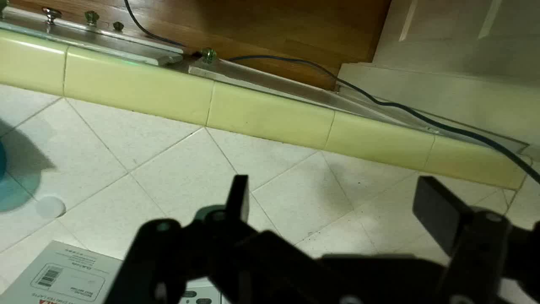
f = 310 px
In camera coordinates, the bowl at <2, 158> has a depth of 335mm.
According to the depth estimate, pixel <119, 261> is 406mm from the camera.
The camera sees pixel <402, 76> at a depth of 867mm.
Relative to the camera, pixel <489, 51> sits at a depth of 734mm.
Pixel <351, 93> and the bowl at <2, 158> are 1040mm apart.
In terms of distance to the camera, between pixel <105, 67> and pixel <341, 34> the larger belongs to pixel <341, 34>.
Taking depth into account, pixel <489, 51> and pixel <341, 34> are 601mm apart.
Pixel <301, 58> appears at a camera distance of 1236mm.
